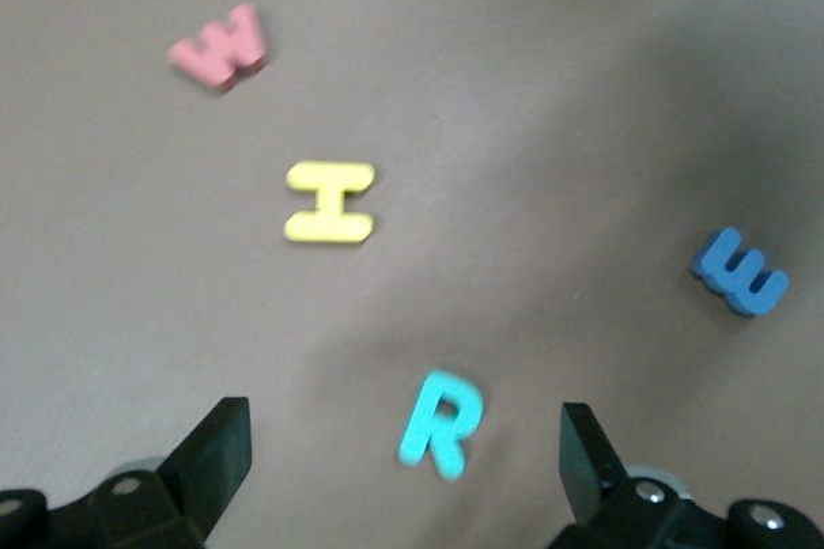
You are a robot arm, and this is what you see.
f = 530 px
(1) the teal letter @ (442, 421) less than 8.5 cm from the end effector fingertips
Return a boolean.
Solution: true
